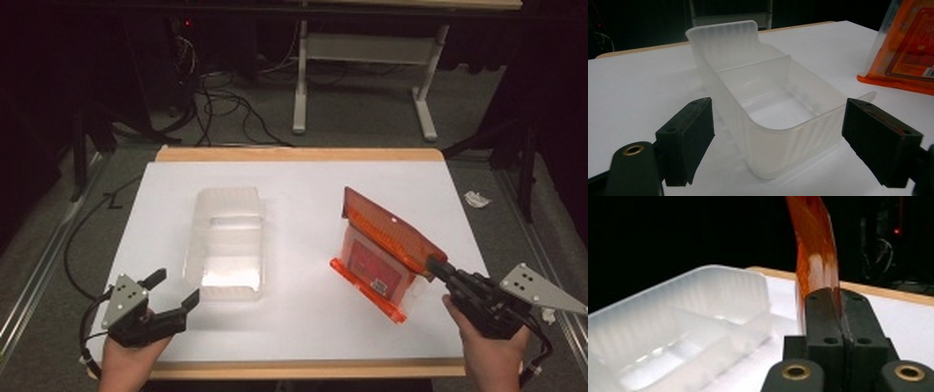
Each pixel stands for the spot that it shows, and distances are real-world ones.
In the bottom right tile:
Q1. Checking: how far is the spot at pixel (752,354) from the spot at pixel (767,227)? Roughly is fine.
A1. 112 centimeters

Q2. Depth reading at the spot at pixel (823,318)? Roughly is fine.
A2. 9 centimeters

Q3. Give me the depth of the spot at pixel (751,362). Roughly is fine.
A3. 45 centimeters

